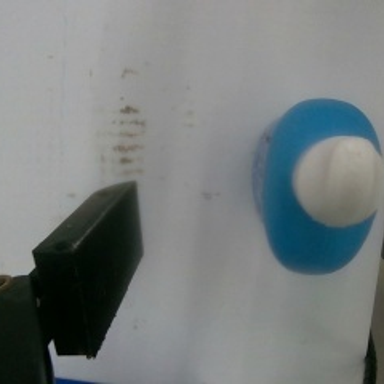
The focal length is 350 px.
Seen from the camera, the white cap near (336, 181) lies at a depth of 11.8 centimeters.
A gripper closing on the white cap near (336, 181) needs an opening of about 3.1 centimeters.
